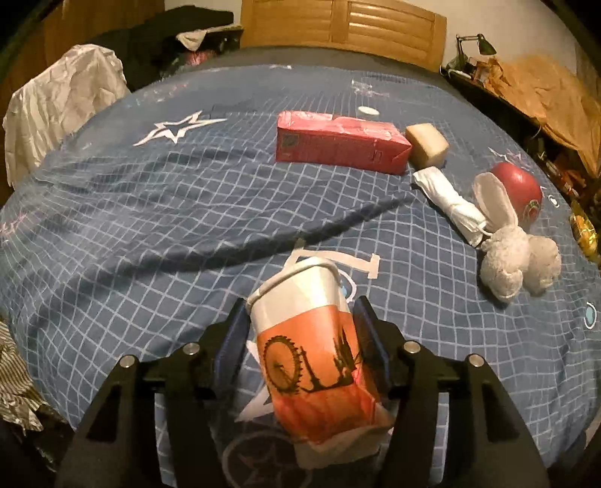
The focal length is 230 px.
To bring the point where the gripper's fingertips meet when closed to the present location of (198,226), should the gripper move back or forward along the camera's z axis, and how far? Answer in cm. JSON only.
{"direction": "forward", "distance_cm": 2.4}

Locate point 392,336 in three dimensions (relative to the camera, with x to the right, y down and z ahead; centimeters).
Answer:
(3.6, 3.6, 8.4)

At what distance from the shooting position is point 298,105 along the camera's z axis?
33.5 cm

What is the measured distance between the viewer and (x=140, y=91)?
56.5 centimetres

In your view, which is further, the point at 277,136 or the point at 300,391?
the point at 277,136

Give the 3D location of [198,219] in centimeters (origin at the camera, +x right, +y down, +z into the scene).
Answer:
(-7.8, -2.2, 16.0)

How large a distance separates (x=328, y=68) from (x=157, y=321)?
2.846ft

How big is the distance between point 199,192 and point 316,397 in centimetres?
17.6

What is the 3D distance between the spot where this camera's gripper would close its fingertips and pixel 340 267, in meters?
0.04

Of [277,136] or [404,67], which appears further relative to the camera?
[404,67]

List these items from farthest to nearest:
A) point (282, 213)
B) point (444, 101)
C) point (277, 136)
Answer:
point (444, 101)
point (277, 136)
point (282, 213)

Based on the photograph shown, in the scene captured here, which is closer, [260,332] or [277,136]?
[260,332]

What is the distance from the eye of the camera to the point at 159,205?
173 millimetres

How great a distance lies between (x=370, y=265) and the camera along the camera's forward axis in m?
0.14

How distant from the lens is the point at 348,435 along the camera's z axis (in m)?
0.07

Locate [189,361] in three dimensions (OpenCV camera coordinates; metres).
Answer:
(-0.040, 0.040, 0.067)

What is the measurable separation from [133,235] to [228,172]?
0.10 meters

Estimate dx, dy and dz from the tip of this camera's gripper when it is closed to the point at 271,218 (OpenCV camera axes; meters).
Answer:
(-0.022, -0.056, 0.030)

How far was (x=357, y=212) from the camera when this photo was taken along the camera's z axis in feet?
0.56

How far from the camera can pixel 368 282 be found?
13.6 centimetres

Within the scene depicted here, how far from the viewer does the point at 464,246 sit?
0.16 meters

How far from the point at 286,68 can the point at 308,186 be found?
0.70 m

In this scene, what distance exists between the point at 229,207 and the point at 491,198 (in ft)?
0.70

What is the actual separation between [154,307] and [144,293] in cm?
1.3

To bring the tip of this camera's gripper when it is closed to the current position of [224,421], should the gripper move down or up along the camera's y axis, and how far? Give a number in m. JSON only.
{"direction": "down", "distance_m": 0.045}

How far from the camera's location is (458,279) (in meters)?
0.14

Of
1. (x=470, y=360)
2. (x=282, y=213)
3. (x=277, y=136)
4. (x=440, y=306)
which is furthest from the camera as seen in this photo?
(x=277, y=136)
